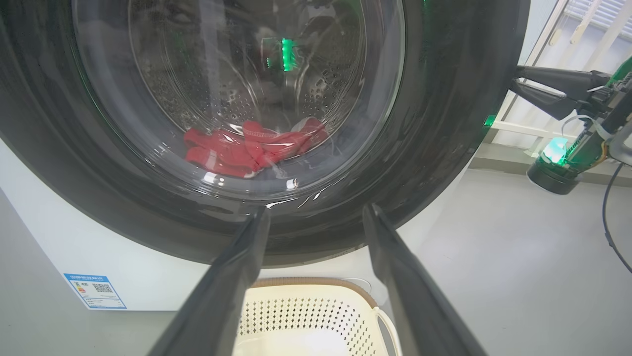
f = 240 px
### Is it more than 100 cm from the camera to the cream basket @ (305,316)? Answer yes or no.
no

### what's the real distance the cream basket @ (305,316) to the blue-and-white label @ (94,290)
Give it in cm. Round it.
37

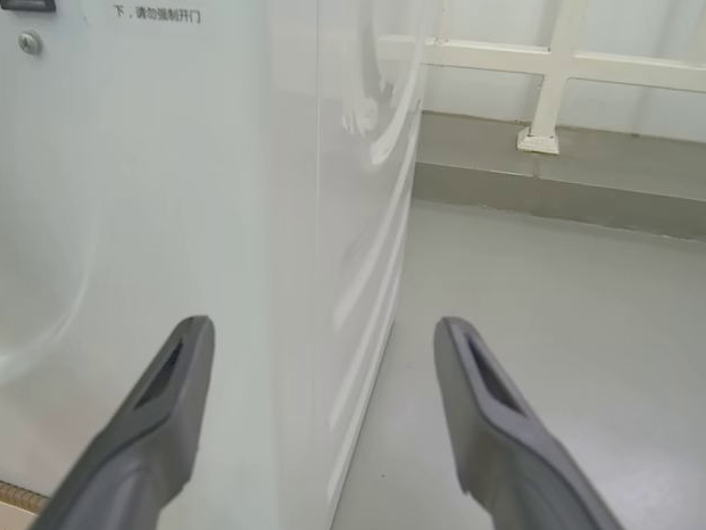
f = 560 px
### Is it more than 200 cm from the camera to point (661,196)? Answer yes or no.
no

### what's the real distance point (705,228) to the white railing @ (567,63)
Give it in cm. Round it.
34

